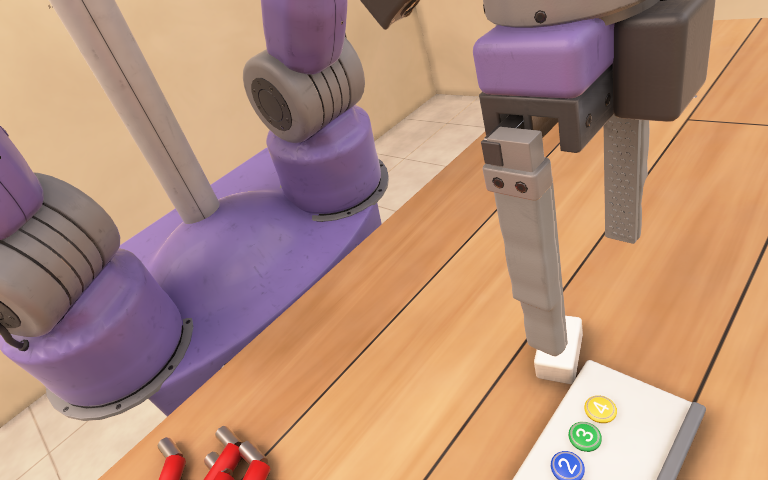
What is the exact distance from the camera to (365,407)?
1.275ft

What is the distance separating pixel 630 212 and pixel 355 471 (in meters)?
0.258

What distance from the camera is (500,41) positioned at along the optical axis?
0.522 feet

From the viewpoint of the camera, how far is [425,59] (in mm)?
2649

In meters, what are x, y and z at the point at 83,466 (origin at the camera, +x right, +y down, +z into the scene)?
(-0.881, 0.664, 1.390)

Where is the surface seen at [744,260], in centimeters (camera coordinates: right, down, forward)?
(29.8, 1.7, 39.2)

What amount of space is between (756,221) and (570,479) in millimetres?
301

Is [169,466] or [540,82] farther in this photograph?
[169,466]

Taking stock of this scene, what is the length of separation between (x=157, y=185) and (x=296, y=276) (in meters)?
1.437

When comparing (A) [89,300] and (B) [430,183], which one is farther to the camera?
(B) [430,183]

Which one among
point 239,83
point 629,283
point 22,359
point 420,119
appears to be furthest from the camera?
point 420,119

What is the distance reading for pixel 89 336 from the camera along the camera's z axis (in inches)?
17.50

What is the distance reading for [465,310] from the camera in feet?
1.438

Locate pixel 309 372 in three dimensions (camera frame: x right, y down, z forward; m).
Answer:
(-0.068, 0.122, 0.435)

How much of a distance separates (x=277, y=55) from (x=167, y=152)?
166mm

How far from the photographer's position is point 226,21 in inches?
71.81

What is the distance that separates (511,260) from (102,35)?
45.1 cm

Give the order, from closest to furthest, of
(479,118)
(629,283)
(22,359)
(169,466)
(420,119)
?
(169,466)
(629,283)
(22,359)
(479,118)
(420,119)

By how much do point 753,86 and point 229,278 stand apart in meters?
0.687

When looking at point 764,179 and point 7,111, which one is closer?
point 764,179

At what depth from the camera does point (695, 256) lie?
0.410m

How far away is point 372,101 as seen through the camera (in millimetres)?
2450

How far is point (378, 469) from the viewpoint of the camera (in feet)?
1.131
